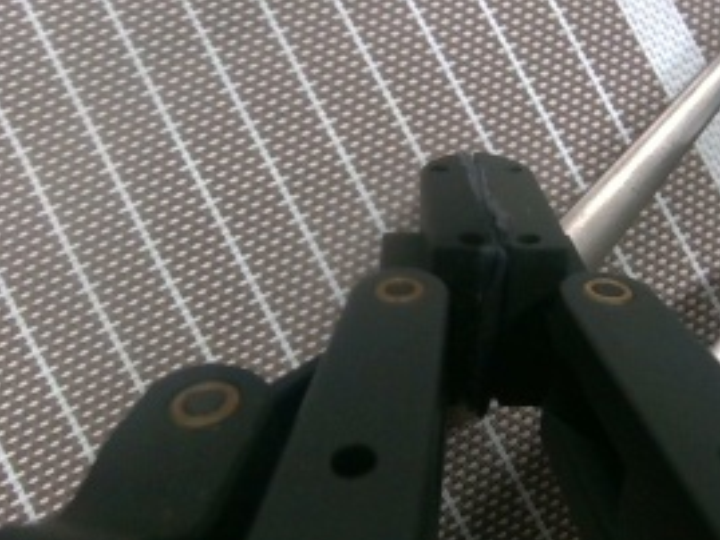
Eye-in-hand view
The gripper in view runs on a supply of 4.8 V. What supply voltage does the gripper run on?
The gripper runs on 4.8 V.
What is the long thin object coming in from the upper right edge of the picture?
A silvery metal rod or handle
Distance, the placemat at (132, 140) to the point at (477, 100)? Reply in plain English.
2.5 inches or so.
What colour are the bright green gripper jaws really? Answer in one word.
Black
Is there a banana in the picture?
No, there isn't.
